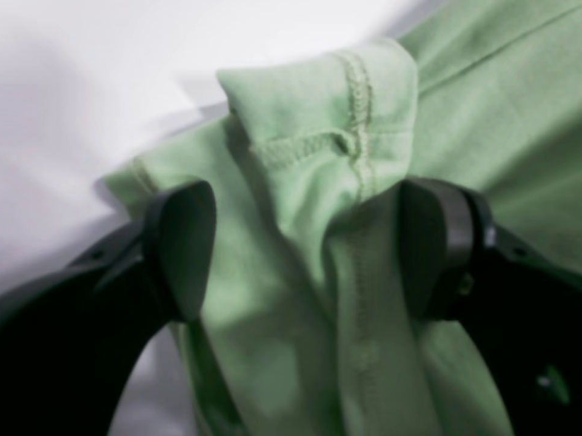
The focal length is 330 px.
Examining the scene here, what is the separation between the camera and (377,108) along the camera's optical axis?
103 millimetres

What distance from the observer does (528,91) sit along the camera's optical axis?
0.357 feet

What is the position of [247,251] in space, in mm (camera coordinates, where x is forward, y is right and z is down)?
(115, -15, 12)

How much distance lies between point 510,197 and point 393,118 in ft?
0.172

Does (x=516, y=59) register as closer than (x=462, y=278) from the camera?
No

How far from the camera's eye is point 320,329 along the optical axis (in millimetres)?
114

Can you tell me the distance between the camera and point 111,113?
0.440 feet

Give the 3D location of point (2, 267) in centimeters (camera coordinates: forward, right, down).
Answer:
(14.4, -11.9, 2.1)

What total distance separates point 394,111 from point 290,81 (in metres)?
0.035

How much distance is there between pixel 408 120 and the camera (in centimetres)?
10.7

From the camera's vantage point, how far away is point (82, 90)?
0.133 meters

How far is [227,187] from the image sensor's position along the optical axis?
0.114 metres

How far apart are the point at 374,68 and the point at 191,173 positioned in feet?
0.224

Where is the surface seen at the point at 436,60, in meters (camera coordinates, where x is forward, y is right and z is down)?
(0.110, 0.050, -0.054)

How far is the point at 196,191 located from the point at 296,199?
0.031 m

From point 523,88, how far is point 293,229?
0.308 feet

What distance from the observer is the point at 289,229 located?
10.9 cm

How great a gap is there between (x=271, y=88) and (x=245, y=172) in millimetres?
29

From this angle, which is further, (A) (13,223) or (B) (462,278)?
(A) (13,223)

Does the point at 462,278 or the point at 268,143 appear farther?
the point at 268,143

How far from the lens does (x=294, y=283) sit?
11.5 centimetres
